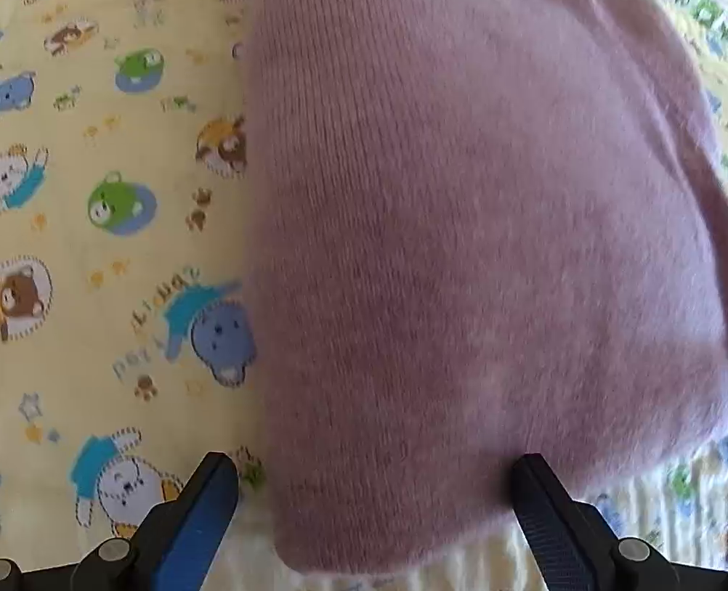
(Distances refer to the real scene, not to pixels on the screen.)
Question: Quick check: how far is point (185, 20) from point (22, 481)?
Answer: About 8.0 inches, straight-line.

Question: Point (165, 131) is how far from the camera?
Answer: The depth is 6.2 inches.

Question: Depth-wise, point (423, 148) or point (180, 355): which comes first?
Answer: Point (423, 148) sits closer.

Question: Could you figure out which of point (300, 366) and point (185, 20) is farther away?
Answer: Point (185, 20) sits farther back.

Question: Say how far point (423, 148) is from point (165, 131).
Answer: Roughly 4.4 inches.

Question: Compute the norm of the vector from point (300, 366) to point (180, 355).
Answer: I'd say 2.1 inches.

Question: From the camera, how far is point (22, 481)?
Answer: 4.0 inches, roughly.

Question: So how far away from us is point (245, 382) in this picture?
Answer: Around 5.3 inches.

